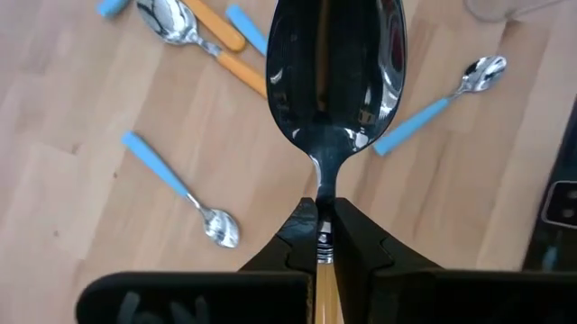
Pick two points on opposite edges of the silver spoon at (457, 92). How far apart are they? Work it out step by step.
True size ≈ 15.7 cm
Edges: (377, 153), (504, 58)
Size in pixels = √((504 - 377)² + (153 - 58)²) = 159 px
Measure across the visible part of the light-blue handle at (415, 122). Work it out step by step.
True size ≈ 9.1 cm
Edges: (376, 150), (449, 99)
Size in pixels = √((449 - 376)² + (150 - 99)²) = 89 px
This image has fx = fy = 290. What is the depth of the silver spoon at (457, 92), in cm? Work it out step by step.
Distance = focal length · true size / size in pixels = 290 · 15.7 / 159 = 28.6 cm
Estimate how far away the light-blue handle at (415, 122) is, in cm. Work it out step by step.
Distance = focal length · true size / size in pixels = 290 · 9.1 / 89 = 29.7 cm
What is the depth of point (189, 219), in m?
0.30
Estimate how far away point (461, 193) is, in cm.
29.7
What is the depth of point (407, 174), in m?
0.30
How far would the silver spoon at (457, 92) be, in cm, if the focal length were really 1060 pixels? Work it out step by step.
Distance = focal length · true size / size in pixels = 1060 · 15.7 / 159 = 104.7 cm
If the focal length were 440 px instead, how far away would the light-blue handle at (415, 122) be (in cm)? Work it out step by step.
Distance = focal length · true size / size in pixels = 440 · 9.1 / 89 = 45.0 cm
